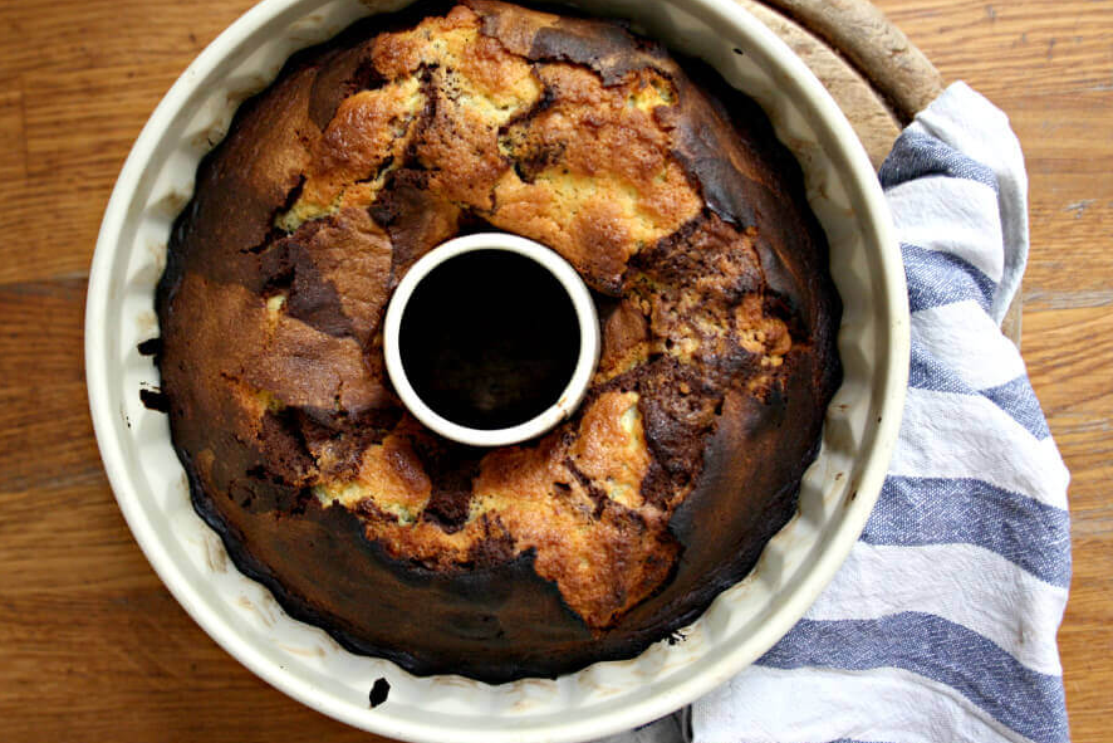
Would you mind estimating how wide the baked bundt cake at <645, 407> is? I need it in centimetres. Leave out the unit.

21.0

